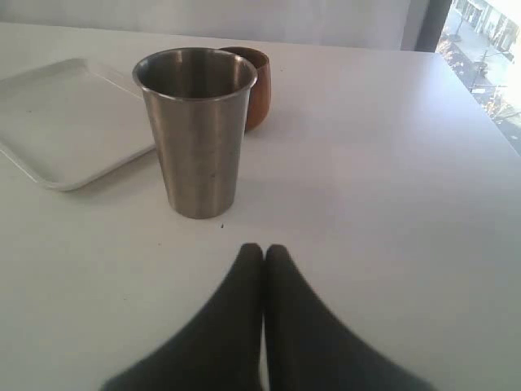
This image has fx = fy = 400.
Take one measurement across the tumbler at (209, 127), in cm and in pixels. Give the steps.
Real size: about 13.5 cm
Opposite edges: (187, 48), (231, 203)
Size in the image = sqrt((231 - 187)^2 + (203 - 48)^2) = 161 px
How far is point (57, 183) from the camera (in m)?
0.358
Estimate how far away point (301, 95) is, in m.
0.553
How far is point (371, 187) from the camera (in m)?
0.394
